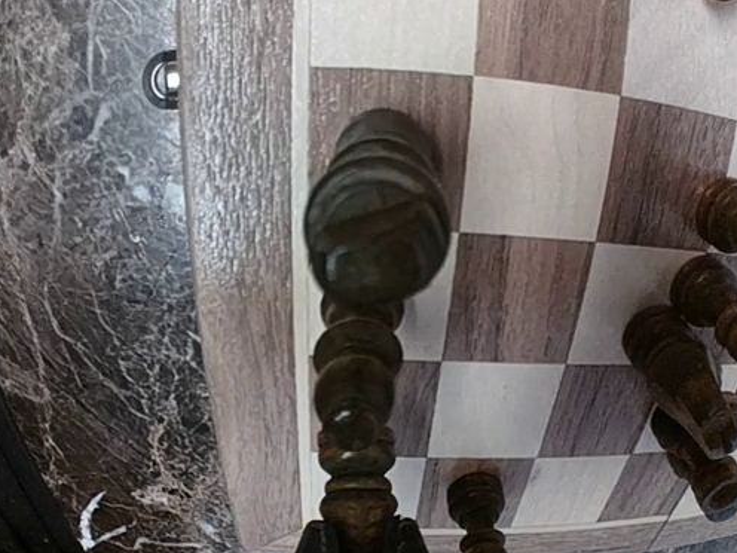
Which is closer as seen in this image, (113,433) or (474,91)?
(474,91)

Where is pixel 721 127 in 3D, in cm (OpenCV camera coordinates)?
(7.4, -3.2, 8.7)

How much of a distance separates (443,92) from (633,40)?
0.129 ft

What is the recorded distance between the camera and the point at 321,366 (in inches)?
3.09

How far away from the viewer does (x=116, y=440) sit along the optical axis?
0.160 meters

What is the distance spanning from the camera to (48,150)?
11.7 cm

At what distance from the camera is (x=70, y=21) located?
0.102m

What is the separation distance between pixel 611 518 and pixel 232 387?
4.83 inches

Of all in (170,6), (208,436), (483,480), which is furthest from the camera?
(208,436)

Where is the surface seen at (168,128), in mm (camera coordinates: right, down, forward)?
(-49, -36, 115)

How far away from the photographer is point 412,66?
0.086 meters

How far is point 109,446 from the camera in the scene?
0.162 metres

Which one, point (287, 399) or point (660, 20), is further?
point (287, 399)

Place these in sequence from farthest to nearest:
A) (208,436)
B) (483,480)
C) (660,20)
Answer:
1. (208,436)
2. (483,480)
3. (660,20)

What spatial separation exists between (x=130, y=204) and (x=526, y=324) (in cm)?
10.3

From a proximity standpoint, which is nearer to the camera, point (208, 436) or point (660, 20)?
point (660, 20)

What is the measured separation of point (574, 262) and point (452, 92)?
0.043 m

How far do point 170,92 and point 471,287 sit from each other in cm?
8.3

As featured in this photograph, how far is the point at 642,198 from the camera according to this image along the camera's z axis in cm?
9.5

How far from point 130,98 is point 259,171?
0.157ft

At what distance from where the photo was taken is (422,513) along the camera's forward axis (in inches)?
5.33

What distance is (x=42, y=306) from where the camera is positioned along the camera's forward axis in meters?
0.137

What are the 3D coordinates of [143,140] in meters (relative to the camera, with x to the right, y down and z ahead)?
(-0.056, -0.034, 0.116)
